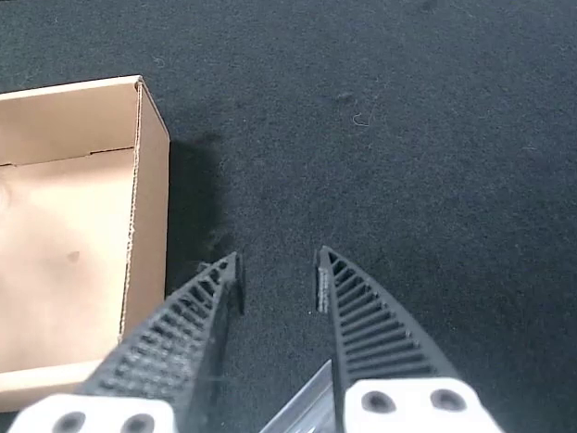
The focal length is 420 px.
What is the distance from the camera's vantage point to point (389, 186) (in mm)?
231

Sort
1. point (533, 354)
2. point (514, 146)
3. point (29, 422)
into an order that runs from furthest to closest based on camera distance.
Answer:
1. point (514, 146)
2. point (533, 354)
3. point (29, 422)

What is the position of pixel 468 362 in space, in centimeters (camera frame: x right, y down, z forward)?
(7.8, 6.3, 18.6)

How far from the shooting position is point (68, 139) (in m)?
0.25

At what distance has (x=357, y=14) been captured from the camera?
0.30m

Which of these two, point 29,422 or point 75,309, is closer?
point 29,422

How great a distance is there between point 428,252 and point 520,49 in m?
0.16

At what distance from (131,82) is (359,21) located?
0.547 feet

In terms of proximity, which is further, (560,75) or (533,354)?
(560,75)

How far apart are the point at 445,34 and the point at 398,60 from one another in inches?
1.49

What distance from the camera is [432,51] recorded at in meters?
0.28

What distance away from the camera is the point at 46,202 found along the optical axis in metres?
0.25

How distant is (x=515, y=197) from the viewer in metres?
0.22

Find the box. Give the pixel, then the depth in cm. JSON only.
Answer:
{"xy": [66, 233], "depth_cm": 23.5}

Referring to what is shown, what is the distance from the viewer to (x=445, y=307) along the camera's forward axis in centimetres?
19.8

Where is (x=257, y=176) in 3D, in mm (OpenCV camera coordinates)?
(-18, -23, 244)

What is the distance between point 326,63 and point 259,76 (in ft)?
0.15

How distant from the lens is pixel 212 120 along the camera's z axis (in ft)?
0.88
